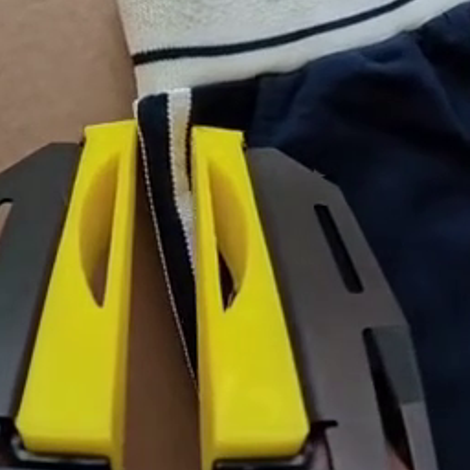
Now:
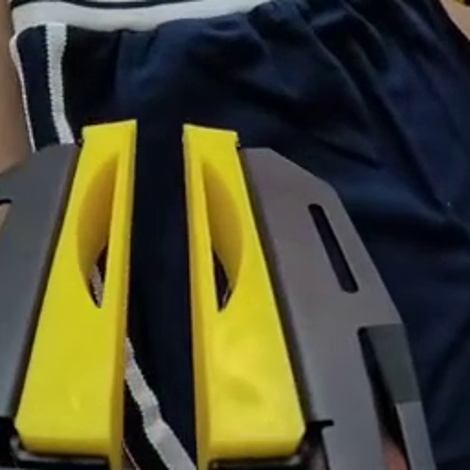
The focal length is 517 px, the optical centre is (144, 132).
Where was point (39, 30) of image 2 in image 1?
[160, 99]
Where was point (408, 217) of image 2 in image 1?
out of view
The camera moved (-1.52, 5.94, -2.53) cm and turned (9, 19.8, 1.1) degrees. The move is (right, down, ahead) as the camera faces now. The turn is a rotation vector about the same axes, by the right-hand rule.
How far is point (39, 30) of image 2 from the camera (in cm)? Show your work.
Match in image 1: (160, 99)
Lens distortion: small
With the camera's turn undone = (160, 99) rotated by (-9, -19.8, -1.1) degrees = (-25, 183)
Parallax in y = 183 − 30 = 153 px
Pixels from centre = 183 − 132 = 51 px
Depth = (focal length × move down − pixels from centre × move ahead) / parallax = (517 × 5.94 − 51 × (-2.53)) / 153 = (3070.98 − (-129.03)) / 153 = 3200.01 / 153 = 20.9 cm
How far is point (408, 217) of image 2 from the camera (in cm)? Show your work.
Match in image 1: out of view, so can't triangulate
Depth ≈ 34.1 cm
